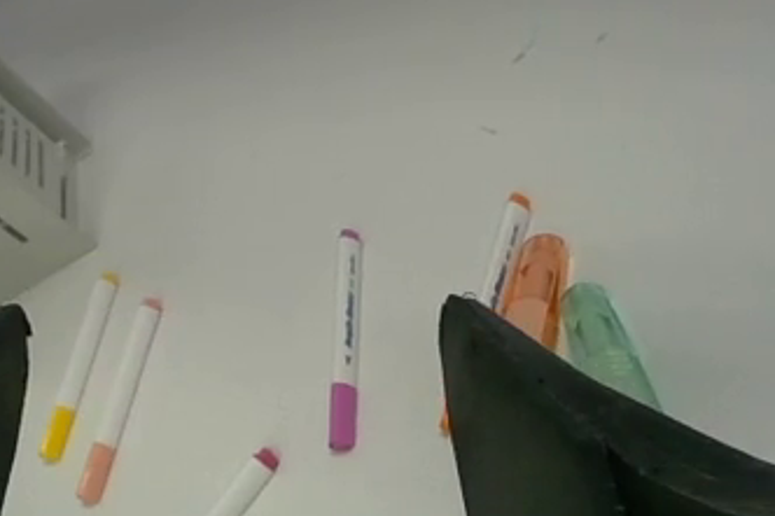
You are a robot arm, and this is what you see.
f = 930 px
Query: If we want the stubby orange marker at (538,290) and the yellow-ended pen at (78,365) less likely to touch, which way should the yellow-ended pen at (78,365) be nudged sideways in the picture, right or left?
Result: Left
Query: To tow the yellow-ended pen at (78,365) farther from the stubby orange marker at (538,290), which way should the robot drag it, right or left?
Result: Left
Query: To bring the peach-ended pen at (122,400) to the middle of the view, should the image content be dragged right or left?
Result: Right
